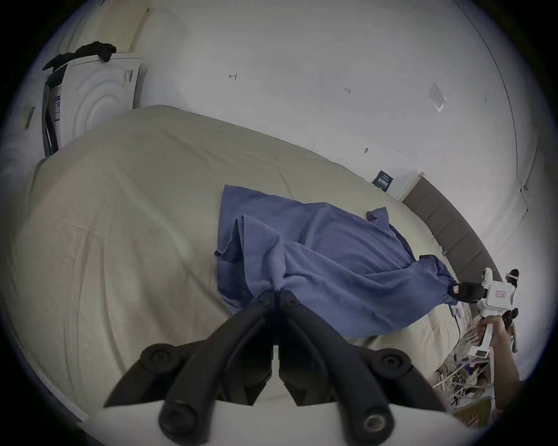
**Question:** which of point (167, 172) and point (250, 161) does the camera see from farther away
**Answer:** Point (250, 161)

**Question:** What's nearer the camera in this picture, point (159, 223) or point (150, 179)?
**Answer:** Point (159, 223)

**Question:** Is point (252, 176) set back farther from the camera than point (205, 283)? True or false?
**Answer:** True

**Question:** More than 10 inches between the camera and point (342, 132)? True or false?
**Answer:** True

**Question:** Point (250, 161) to point (252, 176), how far (inches)?
**Answer:** Roughly 3.8 inches

**Question:** Length of the straight line joining point (205, 283) and point (159, 223) (inches)?
**Answer:** Roughly 4.7 inches

